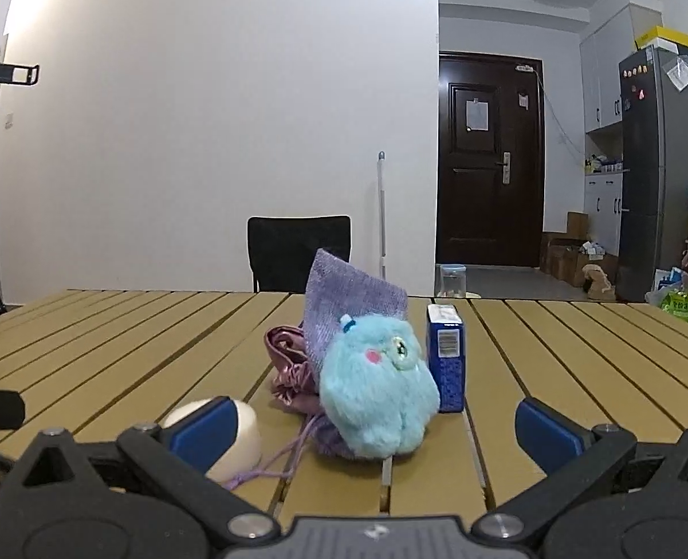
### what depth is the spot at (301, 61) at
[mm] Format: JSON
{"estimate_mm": 1776}

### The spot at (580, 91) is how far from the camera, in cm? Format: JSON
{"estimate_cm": 358.1}

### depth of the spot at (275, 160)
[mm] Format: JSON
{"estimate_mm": 1874}

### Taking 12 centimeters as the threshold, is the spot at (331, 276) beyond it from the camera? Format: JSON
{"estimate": true}

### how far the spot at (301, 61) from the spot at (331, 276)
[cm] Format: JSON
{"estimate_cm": 181.9}

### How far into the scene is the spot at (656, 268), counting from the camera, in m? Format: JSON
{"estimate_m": 2.140}

